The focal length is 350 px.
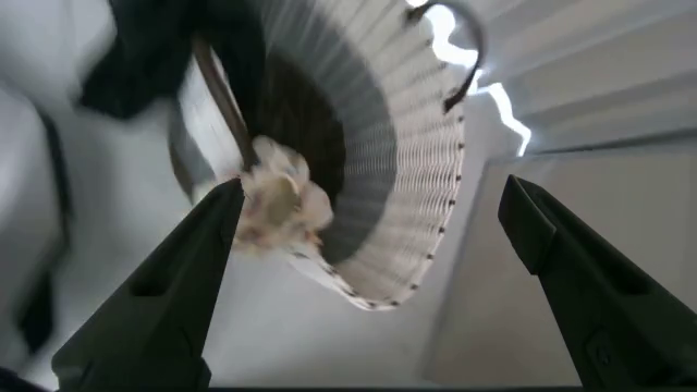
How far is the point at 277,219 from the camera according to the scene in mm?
312

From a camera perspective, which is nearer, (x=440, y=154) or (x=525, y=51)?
(x=440, y=154)

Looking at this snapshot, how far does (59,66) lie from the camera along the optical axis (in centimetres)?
61.8

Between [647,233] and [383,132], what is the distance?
749mm

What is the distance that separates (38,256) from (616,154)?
139.1cm

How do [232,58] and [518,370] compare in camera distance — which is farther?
[518,370]

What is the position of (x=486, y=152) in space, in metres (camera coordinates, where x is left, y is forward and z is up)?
(-0.509, 1.273, 0.155)

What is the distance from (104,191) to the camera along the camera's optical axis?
635 mm

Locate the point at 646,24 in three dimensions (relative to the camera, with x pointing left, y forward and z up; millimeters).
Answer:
(-734, 848, 418)

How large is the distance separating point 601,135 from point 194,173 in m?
1.26

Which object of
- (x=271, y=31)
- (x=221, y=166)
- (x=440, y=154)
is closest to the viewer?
(x=221, y=166)

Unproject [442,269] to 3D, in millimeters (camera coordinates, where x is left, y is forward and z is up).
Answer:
(-307, 1117, -235)

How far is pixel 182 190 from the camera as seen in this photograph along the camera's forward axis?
68.8 centimetres

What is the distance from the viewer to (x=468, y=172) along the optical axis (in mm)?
1220

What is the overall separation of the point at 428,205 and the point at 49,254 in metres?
0.63

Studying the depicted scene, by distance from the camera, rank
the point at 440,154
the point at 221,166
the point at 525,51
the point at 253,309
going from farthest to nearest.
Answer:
1. the point at 525,51
2. the point at 253,309
3. the point at 440,154
4. the point at 221,166

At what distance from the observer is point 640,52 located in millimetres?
913

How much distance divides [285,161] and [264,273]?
0.52 m

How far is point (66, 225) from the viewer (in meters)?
0.60

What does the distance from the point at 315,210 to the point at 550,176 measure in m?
1.04

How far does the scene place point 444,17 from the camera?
1.498 feet

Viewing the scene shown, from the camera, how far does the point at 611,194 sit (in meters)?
0.96

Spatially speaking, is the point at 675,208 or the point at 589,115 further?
the point at 589,115
